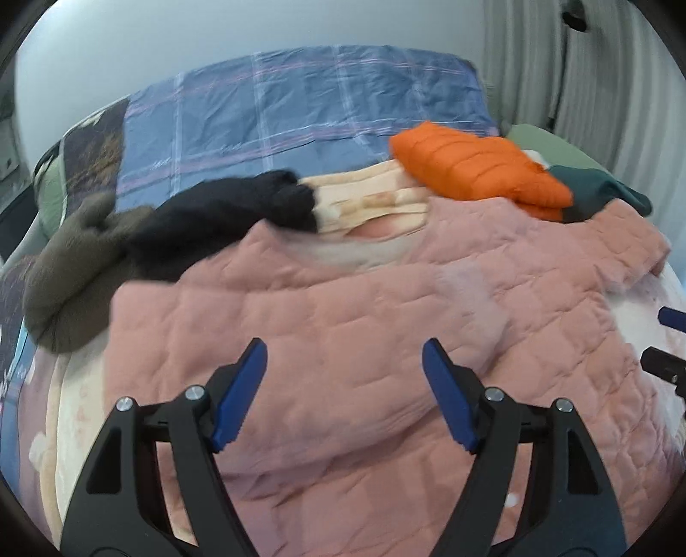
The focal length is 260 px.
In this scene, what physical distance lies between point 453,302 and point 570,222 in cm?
42.7

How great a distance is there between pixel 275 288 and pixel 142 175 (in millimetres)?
809

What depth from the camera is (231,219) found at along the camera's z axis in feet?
0.848

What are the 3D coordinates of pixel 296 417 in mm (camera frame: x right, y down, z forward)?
(-28, 82, 136)

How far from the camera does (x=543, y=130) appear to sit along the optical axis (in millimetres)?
817

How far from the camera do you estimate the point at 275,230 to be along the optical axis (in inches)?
10.55

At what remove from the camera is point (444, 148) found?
1.360 feet

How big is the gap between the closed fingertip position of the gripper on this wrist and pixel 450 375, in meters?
0.059

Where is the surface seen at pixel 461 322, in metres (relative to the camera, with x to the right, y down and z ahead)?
(0.091, 0.037, 0.192)

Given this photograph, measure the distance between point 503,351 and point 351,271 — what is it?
167mm

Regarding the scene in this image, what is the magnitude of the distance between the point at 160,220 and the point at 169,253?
0.122 ft

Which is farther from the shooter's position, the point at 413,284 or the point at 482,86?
the point at 482,86

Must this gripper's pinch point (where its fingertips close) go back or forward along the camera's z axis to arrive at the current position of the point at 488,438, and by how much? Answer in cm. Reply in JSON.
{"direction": "back", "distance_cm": 7.7}

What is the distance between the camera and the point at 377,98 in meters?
0.827

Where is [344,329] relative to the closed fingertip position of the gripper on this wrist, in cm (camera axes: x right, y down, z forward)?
(0.0, 0.5, 6.2)

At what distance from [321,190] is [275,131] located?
0.386m

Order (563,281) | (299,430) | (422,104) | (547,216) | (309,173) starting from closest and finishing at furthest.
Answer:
1. (299,430)
2. (563,281)
3. (547,216)
4. (309,173)
5. (422,104)

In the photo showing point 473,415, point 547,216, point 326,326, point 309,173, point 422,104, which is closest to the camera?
point 473,415

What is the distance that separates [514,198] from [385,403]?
0.342 meters

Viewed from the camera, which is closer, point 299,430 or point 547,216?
point 299,430

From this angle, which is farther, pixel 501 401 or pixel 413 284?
pixel 413 284

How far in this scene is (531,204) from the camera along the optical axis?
0.337m

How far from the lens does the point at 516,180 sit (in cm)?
31.1

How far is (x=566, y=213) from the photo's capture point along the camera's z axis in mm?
384

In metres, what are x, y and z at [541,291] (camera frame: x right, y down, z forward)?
(0.210, 0.017, 0.228)

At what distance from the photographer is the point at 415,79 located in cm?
83.9

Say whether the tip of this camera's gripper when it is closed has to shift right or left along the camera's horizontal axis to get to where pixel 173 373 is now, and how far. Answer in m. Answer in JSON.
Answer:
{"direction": "left", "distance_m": 0.111}
